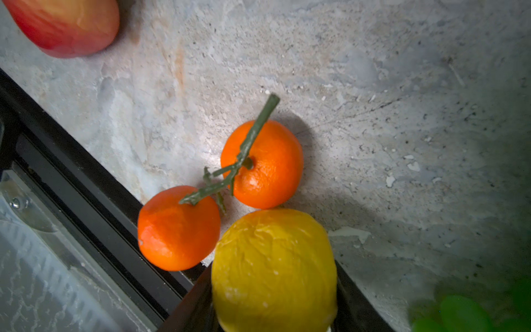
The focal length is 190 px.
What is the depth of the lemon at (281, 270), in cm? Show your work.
Real size ≈ 4.9 cm
Opposite edges: (211, 270), (336, 270)
Apparent size = 336 − 211 = 125 px
Distance from the camera = focal length × real size / apparent size = 190 × 4.9 / 125 = 7.4 cm
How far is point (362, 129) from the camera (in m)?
0.10
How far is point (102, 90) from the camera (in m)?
0.14
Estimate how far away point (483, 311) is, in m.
0.09
